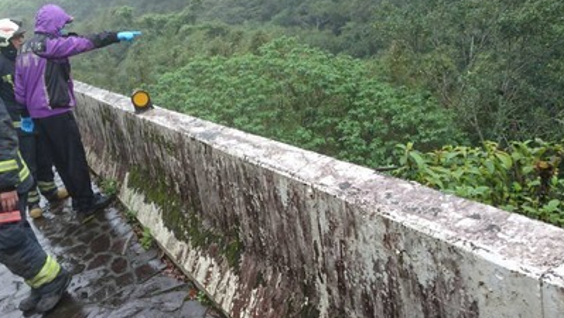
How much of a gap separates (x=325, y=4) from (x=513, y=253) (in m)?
47.7

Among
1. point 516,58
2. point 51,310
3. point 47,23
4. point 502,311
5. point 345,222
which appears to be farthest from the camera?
point 516,58

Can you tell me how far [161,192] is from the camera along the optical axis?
4186 mm

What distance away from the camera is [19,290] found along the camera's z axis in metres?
4.08

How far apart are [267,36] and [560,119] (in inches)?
482

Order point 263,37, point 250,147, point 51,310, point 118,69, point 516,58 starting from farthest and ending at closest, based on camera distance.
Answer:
point 118,69, point 263,37, point 516,58, point 51,310, point 250,147

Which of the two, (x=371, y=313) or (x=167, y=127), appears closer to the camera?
(x=371, y=313)

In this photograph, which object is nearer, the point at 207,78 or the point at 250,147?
the point at 250,147

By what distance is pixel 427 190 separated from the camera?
207 cm

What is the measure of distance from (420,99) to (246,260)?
11531 mm

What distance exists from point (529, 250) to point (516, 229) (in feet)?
0.44

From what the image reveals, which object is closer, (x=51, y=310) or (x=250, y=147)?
(x=250, y=147)

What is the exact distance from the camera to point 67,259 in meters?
4.38

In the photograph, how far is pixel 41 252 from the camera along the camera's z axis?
3676 mm

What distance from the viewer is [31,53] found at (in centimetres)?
445

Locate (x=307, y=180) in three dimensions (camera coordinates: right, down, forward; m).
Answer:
(0.11, 0.09, 2.30)

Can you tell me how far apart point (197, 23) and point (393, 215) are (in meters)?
36.0

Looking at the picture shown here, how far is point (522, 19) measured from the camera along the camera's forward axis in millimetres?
16648

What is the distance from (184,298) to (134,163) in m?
1.82

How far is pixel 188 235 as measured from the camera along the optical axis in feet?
12.1

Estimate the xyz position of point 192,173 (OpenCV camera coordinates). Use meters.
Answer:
(-0.60, 0.10, 3.49)

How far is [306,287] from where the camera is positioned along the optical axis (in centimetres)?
255

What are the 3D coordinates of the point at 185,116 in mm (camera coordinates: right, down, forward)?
(-715, -315, 3850)
